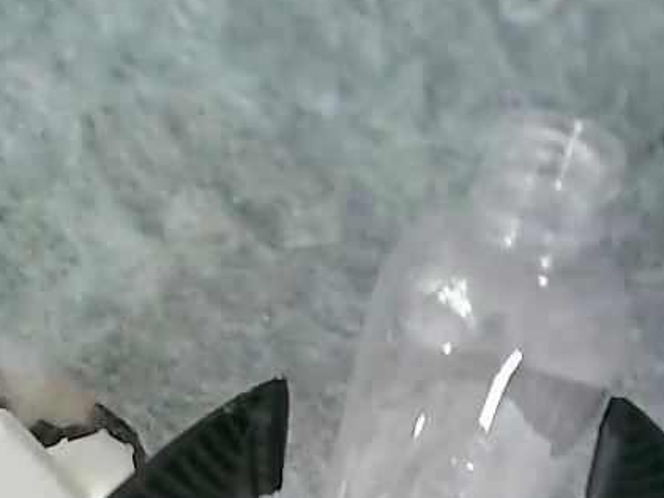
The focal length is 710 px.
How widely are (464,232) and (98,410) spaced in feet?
0.386

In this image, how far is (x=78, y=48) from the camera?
146 millimetres

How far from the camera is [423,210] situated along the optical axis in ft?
0.473

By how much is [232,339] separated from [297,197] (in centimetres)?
4.2

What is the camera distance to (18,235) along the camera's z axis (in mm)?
172

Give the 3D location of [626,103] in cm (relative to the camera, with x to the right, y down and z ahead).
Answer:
(5.3, -2.6, 12.7)

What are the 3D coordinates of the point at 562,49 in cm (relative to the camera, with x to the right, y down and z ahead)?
(4.0, -3.5, 12.6)

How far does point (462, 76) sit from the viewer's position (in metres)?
0.131

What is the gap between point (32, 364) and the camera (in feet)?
0.637

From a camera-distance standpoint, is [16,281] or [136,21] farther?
[16,281]

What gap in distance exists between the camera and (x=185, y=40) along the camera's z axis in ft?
0.459

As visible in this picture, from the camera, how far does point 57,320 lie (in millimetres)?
181

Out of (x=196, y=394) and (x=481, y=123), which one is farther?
(x=196, y=394)

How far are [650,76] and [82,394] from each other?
0.160 metres

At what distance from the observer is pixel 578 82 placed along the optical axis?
127mm

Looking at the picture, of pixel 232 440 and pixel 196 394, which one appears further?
pixel 196 394

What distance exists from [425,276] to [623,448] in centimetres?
4.8
